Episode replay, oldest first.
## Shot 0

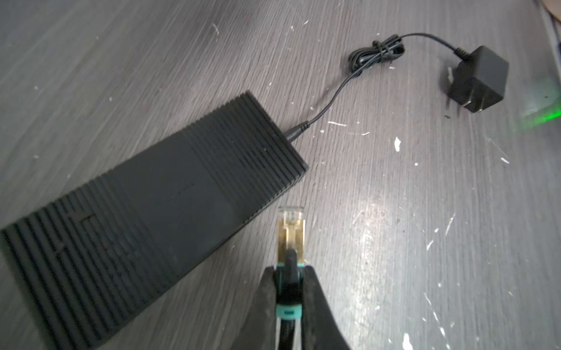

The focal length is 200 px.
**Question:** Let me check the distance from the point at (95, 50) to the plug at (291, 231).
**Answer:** 7.9 inches

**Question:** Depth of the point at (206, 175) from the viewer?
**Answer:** 4.5 inches

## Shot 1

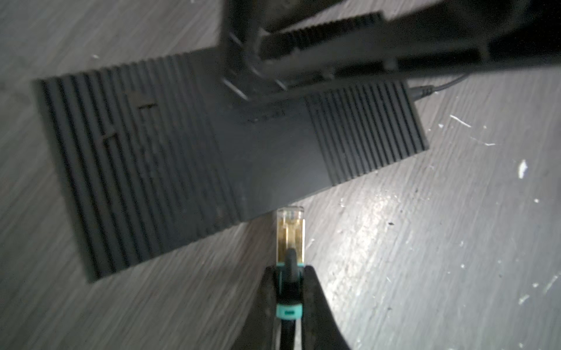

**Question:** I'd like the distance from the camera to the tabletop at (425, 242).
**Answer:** 4.6 inches

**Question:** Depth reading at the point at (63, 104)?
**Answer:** 2.7 inches

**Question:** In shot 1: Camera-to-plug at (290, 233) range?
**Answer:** 3.4 inches

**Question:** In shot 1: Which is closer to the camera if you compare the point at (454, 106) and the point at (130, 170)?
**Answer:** The point at (130, 170)

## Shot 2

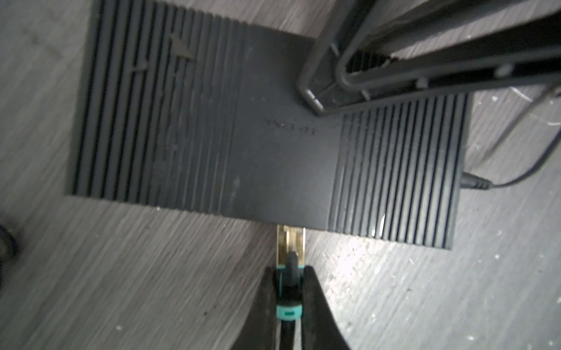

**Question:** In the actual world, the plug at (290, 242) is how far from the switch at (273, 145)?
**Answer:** 1.6 inches

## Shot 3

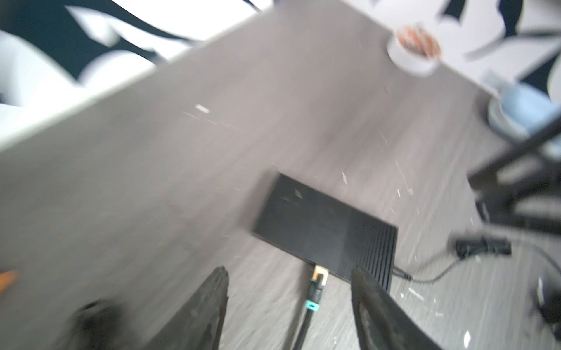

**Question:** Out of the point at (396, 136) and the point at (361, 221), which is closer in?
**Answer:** The point at (361, 221)

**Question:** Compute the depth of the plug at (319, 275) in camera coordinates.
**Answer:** 7.3 inches

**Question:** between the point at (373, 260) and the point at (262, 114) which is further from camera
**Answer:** The point at (262, 114)

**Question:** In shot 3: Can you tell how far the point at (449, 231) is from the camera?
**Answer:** 9.5 inches

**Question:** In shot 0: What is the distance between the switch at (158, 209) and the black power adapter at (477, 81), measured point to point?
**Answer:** 10.8 inches

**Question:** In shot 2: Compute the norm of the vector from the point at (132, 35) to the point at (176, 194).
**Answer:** 2.1 inches

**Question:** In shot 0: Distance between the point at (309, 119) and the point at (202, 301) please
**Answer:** 5.6 inches

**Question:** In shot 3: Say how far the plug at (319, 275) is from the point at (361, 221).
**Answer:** 2.7 inches

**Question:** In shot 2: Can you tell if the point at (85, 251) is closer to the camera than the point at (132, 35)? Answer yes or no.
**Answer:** No

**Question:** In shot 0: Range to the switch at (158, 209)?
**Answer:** 4.1 inches

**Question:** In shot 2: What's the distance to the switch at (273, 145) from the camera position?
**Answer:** 3.0 inches

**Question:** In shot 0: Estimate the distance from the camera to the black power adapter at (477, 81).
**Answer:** 7.1 inches

